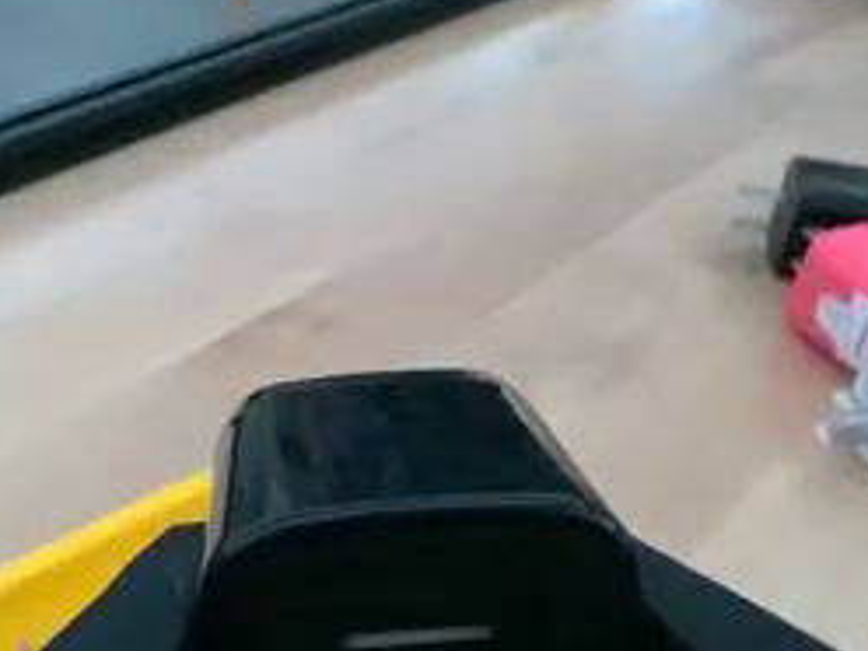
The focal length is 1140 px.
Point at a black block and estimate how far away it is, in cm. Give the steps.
Location: (421, 617)
Opposite edges: (194, 635), (649, 635)
Apparent span = 649 - 194 = 455 px
Physical span ≈ 3.3 cm
Distance from the camera = focal length × physical span / apparent span = 1140 × 3.3 / 455 = 8.3 cm
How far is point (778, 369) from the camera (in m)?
0.330
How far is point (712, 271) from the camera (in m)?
0.372
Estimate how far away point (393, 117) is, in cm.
45.5
